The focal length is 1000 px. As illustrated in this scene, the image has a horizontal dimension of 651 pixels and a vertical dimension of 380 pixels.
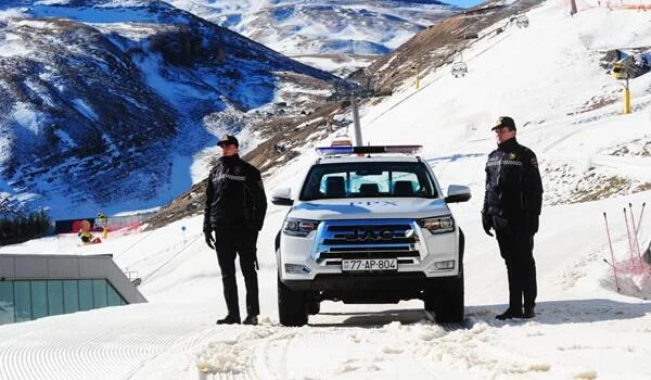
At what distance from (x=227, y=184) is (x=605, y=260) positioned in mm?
8042

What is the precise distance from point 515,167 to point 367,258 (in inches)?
73.8

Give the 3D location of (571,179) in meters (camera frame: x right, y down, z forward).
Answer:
(9.33, -0.39, 38.00)

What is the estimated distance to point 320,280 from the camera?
10141mm

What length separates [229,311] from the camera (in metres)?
11.1

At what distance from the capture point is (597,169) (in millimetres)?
36781

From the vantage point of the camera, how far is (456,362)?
7.00 meters

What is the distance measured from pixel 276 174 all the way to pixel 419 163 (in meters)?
62.2

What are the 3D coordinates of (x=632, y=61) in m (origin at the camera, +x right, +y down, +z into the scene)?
(20.09, -8.43, 65.62)

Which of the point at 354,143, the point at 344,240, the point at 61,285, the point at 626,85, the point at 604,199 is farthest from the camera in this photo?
the point at 354,143

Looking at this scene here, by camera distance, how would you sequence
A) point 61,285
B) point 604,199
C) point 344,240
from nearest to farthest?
point 344,240 < point 604,199 < point 61,285

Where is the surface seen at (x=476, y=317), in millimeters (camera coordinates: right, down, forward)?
(1621, 1365, 10719)

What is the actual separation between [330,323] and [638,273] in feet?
23.1

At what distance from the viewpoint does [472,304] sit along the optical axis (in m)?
14.0

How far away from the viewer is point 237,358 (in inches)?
296

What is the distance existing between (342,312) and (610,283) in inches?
184

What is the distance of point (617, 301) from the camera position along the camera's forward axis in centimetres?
1196

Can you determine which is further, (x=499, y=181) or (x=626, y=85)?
(x=626, y=85)

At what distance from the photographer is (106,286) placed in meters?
42.1

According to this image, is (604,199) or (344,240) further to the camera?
(604,199)

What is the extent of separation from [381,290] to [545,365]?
3757mm

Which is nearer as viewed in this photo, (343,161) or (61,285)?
(343,161)

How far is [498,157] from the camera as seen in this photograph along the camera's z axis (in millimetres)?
10625
